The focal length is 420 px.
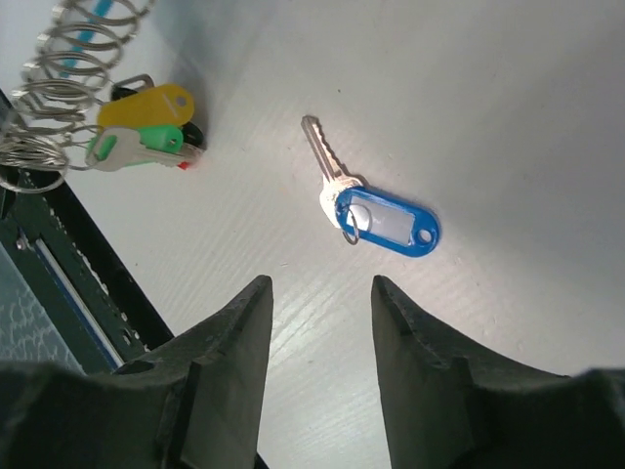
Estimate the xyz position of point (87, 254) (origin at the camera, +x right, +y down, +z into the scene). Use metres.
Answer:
(-0.187, 0.017, 0.354)

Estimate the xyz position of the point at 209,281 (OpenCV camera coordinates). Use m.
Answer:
(-0.065, 0.030, 0.270)

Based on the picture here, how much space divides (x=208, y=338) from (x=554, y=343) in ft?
0.447

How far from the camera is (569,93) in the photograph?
0.134 metres

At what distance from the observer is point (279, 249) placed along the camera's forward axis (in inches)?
8.92

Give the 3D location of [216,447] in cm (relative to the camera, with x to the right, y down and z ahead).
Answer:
(-1.6, 3.5, 6.9)

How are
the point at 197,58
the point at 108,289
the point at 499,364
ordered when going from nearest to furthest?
1. the point at 499,364
2. the point at 197,58
3. the point at 108,289

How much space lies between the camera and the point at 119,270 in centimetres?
34.2

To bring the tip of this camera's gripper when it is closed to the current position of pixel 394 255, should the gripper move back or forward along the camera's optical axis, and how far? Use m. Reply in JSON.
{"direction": "forward", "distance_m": 0.039}

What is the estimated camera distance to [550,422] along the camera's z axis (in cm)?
3.7

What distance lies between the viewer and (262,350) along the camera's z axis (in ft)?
0.381

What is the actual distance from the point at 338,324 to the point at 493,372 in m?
0.154

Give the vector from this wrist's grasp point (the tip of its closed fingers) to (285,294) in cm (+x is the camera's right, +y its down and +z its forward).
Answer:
(-1.8, 1.6, 8.4)

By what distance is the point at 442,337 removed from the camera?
0.089m

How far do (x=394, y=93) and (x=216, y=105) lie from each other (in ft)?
0.332

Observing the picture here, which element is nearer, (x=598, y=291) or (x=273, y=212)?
(x=598, y=291)

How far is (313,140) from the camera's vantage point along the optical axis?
194mm

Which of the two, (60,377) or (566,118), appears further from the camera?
(566,118)

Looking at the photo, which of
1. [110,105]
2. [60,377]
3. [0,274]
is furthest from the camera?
[0,274]

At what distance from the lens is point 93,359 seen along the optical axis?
1.285 feet

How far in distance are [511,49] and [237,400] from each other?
0.453 ft

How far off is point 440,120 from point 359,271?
0.258 feet

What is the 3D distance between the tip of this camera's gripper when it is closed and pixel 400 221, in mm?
52

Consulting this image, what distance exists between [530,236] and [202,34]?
18.2 cm

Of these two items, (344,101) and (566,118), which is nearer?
(566,118)

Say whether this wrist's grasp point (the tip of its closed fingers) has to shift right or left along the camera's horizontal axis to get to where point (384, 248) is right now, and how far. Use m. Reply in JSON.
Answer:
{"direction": "right", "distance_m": 0.030}

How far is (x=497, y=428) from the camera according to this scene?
0.048 m
